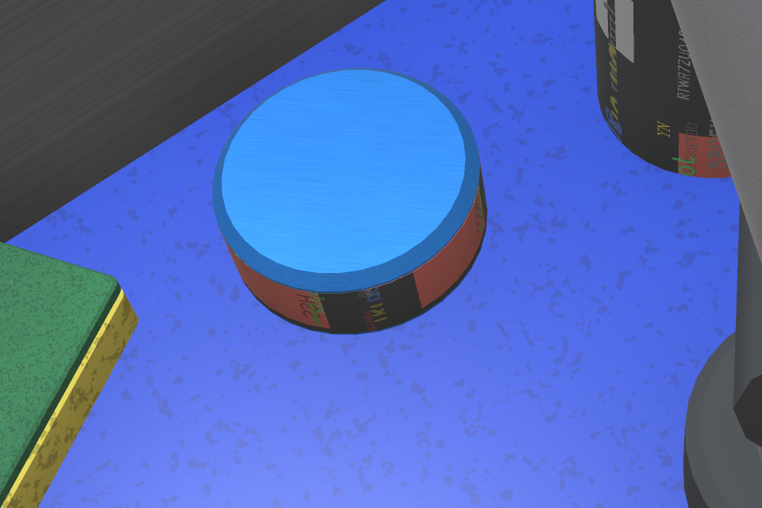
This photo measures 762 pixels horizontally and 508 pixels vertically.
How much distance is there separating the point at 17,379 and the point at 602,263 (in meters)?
0.185

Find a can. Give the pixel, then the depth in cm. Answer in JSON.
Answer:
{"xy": [352, 200], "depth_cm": 47.2}

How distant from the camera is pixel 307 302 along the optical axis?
1.538ft

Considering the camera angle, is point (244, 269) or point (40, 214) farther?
point (40, 214)

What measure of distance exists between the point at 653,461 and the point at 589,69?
147mm

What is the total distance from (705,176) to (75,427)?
0.701 feet

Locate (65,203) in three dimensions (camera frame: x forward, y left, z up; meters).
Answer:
(0.531, 0.109, 0.017)

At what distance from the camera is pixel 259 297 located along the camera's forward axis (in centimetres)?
48.9

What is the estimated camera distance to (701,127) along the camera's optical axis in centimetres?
47.0

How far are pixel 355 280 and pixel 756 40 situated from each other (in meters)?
0.228

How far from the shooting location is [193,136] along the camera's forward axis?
1.767 feet

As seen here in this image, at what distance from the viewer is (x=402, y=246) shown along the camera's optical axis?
46.0 centimetres

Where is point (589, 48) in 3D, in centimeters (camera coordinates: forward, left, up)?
(53.3, -7.2, 7.1)

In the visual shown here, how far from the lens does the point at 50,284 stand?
481 millimetres

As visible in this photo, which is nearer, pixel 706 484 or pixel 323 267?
pixel 706 484

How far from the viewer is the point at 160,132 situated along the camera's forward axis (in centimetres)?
53.5

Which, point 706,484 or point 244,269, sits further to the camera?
point 244,269

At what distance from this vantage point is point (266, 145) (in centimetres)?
48.8
